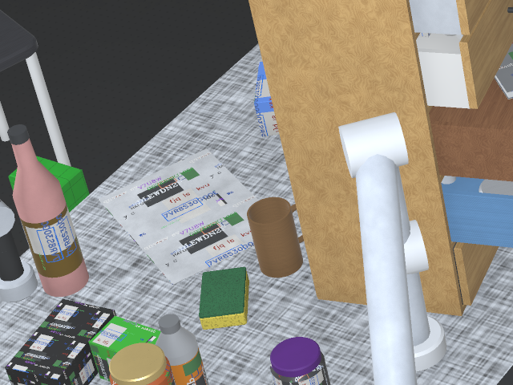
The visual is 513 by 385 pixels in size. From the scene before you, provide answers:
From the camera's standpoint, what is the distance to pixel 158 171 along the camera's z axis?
3.42 metres

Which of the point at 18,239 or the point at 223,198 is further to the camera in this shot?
the point at 18,239

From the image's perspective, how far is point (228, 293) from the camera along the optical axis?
306.6 cm

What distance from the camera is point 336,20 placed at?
271.0cm

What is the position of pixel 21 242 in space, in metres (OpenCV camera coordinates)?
(-0.566, 0.121, 4.821)

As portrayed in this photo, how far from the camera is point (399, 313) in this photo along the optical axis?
2.62m

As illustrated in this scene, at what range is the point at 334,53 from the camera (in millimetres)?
2746

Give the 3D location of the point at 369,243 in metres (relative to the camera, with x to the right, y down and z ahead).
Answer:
(0.149, 0.067, 2.649)

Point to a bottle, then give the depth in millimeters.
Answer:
[181,351], 2858 millimeters

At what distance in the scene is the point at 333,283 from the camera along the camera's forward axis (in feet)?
9.93

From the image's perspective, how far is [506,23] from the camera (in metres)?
2.81

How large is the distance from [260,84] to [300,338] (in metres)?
0.74

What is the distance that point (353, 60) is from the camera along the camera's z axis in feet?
8.99

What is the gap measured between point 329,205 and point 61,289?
50.6 cm

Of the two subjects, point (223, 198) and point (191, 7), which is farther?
point (191, 7)

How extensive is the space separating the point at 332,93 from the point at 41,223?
56.9 cm

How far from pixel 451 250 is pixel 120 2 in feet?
9.53

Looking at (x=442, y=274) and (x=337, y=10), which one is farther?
(x=442, y=274)
